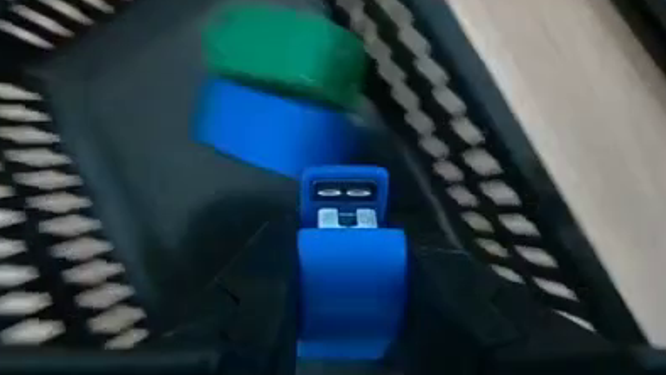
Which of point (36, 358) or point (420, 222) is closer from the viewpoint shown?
point (36, 358)

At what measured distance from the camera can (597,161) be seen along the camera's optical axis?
14.4 cm

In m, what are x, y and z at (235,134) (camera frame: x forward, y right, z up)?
(0.131, -0.023, 0.013)

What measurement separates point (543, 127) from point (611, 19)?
3.2 cm

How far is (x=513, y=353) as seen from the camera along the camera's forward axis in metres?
0.061

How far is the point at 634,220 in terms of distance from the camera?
14.4cm

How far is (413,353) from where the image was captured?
0.087 metres

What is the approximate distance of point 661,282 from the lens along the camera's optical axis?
14.4 centimetres

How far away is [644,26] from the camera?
0.140 metres

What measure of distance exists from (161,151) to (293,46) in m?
0.055

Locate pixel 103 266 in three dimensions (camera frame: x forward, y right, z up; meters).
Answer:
(0.154, -0.065, -0.022)

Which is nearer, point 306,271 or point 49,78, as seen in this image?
point 306,271

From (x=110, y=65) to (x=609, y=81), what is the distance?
136 millimetres

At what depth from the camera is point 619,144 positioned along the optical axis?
14.3 centimetres

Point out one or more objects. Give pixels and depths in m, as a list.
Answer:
- green stapler (283,53): 0.126 m
- small blue stapler (347,272): 0.084 m

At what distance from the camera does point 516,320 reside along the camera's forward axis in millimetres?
68

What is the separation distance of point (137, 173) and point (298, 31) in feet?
0.215

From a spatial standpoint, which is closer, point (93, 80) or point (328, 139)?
point (328, 139)
